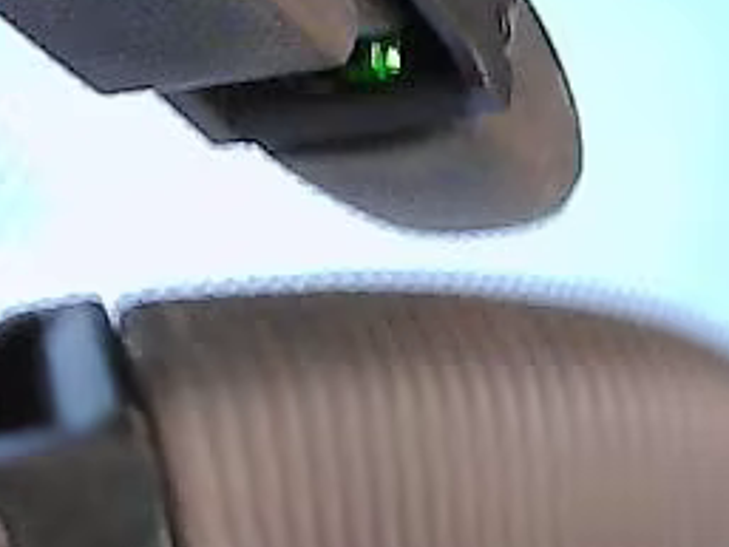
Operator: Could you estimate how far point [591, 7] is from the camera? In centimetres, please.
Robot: 45.1 cm
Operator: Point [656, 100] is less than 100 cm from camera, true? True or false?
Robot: True
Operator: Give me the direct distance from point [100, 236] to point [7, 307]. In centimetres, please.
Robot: 2.5 cm
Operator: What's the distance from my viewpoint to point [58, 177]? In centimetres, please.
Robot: 29.8 cm
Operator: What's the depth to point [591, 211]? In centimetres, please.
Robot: 41.6 cm
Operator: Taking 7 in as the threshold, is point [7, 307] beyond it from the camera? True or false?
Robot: True
